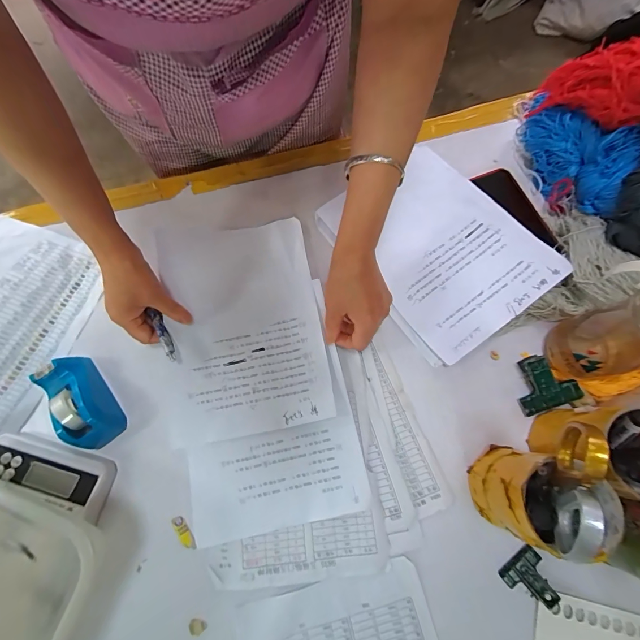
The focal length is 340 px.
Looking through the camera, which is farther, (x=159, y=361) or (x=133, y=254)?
(x=159, y=361)

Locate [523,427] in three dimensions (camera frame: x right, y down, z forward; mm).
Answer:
(252, 133, 419)

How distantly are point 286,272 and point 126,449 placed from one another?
31.1 cm

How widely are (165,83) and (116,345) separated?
13.11 inches

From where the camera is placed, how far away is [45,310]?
0.480 m

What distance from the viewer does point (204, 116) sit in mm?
426

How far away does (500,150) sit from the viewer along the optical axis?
55.8 cm

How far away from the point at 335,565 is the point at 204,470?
0.612ft

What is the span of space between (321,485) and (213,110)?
473 millimetres

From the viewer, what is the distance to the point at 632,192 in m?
0.401

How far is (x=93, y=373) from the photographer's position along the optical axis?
449 mm

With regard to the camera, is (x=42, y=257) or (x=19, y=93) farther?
(x=42, y=257)

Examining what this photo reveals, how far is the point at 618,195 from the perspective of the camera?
41.7 centimetres

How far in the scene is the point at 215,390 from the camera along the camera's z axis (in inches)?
17.44

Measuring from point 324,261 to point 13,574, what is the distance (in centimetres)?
50.8

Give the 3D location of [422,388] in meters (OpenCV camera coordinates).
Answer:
(0.133, 0.089, 0.441)

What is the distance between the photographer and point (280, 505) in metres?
0.402

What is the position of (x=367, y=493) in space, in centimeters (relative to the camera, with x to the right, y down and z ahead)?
(5.6, 20.3, 39.7)

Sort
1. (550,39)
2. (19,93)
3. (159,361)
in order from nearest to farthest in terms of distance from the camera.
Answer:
(19,93) → (159,361) → (550,39)

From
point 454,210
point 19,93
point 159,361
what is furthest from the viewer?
point 454,210

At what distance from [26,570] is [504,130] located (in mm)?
880

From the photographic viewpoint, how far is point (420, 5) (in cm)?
26.4

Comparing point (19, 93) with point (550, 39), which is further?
point (550, 39)
